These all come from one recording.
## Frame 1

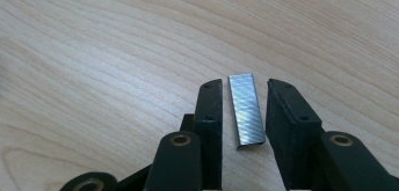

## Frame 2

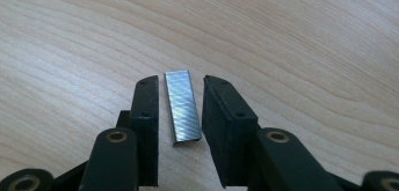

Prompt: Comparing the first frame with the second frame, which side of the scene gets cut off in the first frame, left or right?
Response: right

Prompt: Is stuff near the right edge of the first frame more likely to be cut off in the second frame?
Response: no

